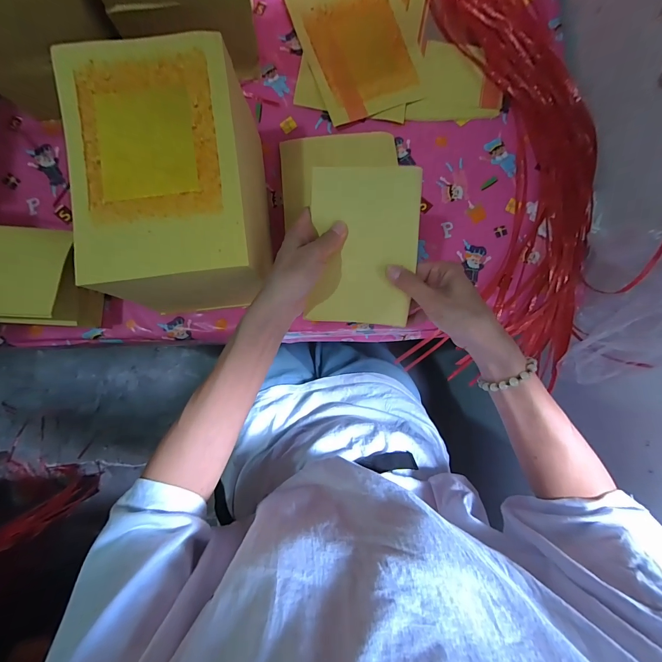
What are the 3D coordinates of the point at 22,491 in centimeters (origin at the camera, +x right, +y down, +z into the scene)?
(-111.4, 57.8, 115.2)

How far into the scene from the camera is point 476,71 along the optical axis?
459 millimetres

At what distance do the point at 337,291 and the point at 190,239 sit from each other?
152mm

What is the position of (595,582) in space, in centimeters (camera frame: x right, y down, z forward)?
(19.1, 18.2, 23.1)

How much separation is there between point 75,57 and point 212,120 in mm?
138

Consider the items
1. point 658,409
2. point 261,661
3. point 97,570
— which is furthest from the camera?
point 658,409

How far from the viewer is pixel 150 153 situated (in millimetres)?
304

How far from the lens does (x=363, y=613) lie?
0.596 feet

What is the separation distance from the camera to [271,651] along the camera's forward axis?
169 mm

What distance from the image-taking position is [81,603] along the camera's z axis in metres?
0.237

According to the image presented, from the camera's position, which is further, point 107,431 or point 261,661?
point 107,431

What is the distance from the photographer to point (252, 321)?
11.51 inches

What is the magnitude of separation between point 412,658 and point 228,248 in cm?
30.7

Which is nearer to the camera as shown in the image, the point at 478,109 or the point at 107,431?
the point at 478,109

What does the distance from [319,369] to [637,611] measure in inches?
20.41

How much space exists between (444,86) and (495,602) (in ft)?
1.899

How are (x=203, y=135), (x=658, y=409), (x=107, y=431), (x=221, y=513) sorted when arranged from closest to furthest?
(x=203, y=135)
(x=658, y=409)
(x=221, y=513)
(x=107, y=431)

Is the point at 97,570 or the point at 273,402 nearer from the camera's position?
the point at 97,570

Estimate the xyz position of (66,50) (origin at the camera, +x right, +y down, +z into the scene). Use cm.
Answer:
(-24.7, -26.2, 29.8)

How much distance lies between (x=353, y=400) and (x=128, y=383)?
96.2cm

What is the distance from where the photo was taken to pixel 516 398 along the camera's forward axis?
1.046 ft

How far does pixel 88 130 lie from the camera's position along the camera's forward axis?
0.305 metres

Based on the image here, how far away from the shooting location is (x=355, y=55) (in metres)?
0.461
